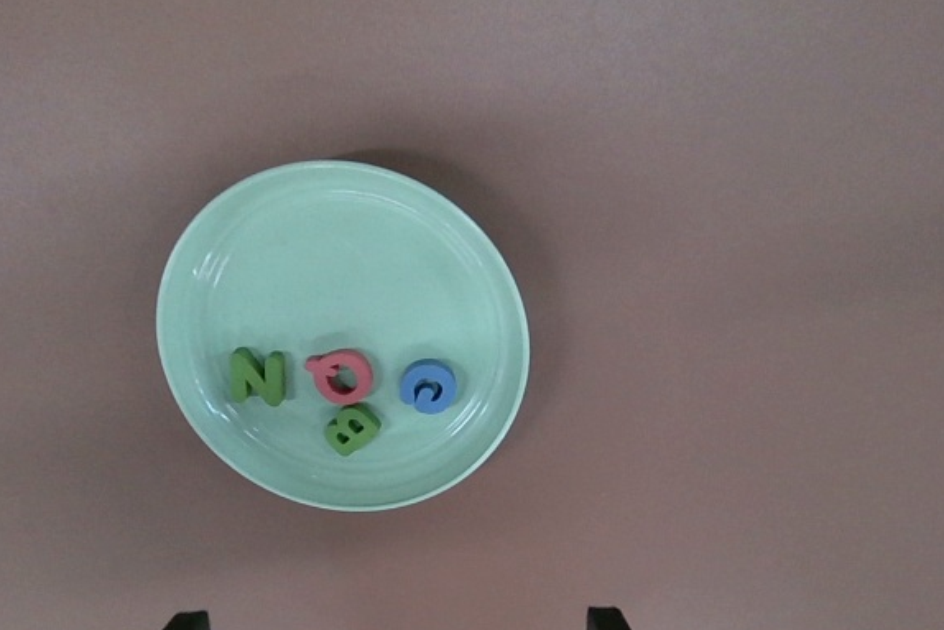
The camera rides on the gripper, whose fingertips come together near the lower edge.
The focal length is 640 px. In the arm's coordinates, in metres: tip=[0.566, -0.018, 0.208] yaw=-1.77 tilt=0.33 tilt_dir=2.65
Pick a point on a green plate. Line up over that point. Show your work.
Green plate: pixel (318, 257)
Going straight down, the gripper lands at: (453, 339)
Offset right in the image: about -0.072 m
Offset up in the image: about 0.045 m
Image right, in the arm's axes = (cos(yaw), sin(yaw)) = (cos(-1.77), sin(-1.77)) = (-0.198, -0.980)
Image up, in the arm's axes = (-sin(yaw), cos(yaw)) = (0.980, -0.198)
Move = offset right * image right + offset up * image up = -0.072 * (-0.198, -0.980) + 0.045 * (0.980, -0.198) = (0.058, 0.062) m
Target = tip + move = (0.566, -0.018) + (0.058, 0.062) = (0.624, 0.044) m
Length of the move = sqrt(0.058^2 + 0.062^2) = 0.085 m
Already lined up (within 0.02 m)? 0.085 >= 0.02, so no
